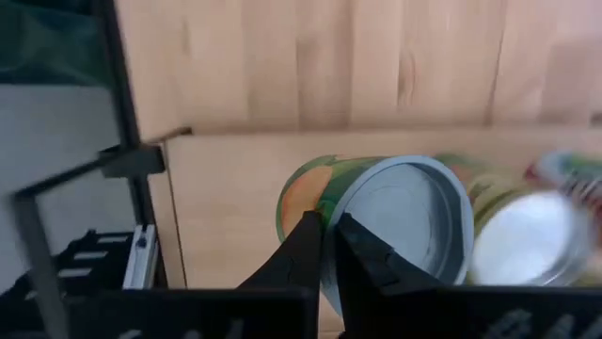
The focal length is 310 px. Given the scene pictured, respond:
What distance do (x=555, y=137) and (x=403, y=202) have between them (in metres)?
0.22

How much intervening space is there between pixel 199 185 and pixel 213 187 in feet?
0.03

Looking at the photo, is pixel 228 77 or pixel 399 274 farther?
pixel 228 77

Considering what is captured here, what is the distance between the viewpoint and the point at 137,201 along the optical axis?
293 mm

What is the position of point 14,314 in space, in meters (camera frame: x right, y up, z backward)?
(-0.307, -0.155, -0.328)

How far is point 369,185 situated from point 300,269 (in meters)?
0.05

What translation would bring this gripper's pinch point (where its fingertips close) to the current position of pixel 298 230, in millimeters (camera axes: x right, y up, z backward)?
(-11, 1, 20)

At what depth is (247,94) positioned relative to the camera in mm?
267

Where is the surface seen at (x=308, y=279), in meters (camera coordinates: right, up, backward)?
(0.002, -0.022, -0.061)

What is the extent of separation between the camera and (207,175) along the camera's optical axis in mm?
242

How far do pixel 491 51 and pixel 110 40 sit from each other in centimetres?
32.5

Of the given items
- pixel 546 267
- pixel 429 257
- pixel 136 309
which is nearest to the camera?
pixel 136 309

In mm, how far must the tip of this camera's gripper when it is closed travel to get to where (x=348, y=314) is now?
33

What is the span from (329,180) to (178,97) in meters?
0.20

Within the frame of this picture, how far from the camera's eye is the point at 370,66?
26.5 centimetres

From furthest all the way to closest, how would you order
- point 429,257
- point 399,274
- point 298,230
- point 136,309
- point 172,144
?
1. point 172,144
2. point 429,257
3. point 298,230
4. point 399,274
5. point 136,309

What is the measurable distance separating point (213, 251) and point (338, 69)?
7.45 inches

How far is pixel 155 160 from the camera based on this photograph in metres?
0.28

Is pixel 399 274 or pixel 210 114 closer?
pixel 399 274

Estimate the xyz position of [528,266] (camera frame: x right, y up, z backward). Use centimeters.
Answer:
(11.8, -4.9, -15.6)

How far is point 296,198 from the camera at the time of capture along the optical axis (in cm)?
12.3

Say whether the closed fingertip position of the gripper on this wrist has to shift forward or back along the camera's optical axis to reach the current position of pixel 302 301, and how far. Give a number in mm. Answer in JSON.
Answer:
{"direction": "back", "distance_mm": 74}

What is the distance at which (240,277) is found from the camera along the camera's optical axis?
0.27 meters

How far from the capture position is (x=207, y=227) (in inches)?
9.95

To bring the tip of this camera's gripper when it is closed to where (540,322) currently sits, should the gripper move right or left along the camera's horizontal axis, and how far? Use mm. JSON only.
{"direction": "right", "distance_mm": 19}

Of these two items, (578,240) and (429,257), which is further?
(578,240)

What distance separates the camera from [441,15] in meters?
0.26
